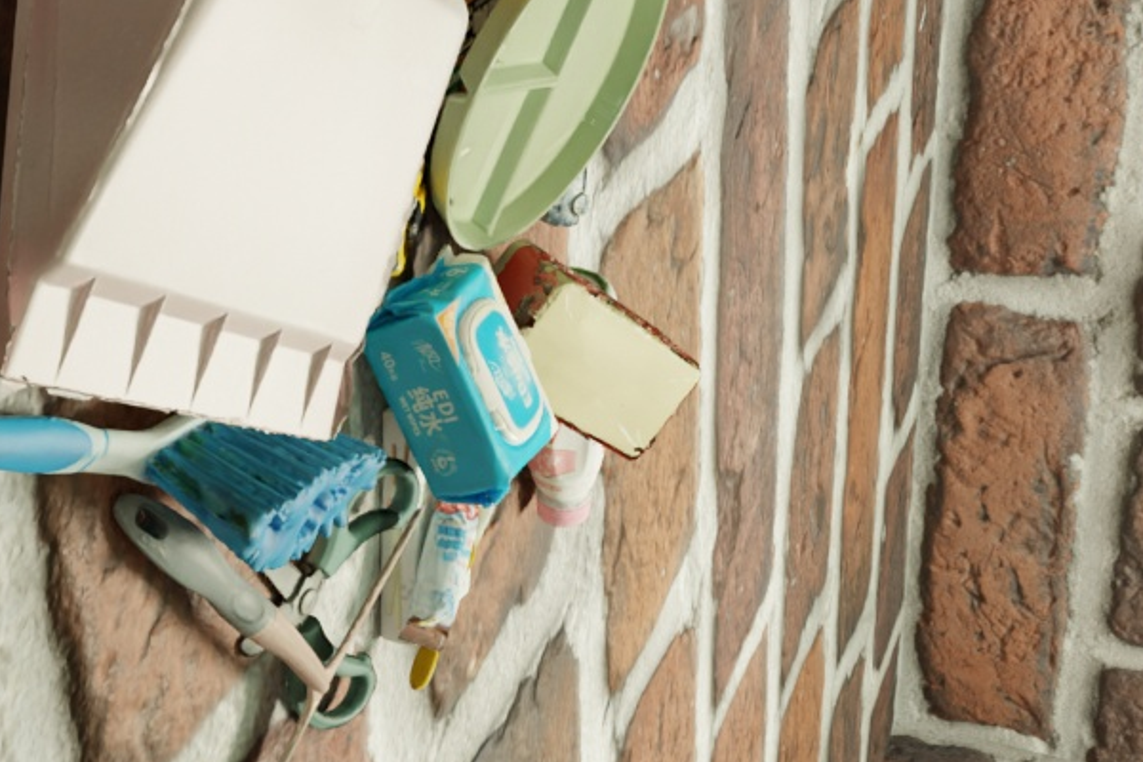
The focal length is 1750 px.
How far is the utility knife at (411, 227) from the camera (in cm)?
93.9
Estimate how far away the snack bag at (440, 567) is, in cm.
106.3
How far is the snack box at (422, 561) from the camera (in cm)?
109.7
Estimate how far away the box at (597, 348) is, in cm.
114.1
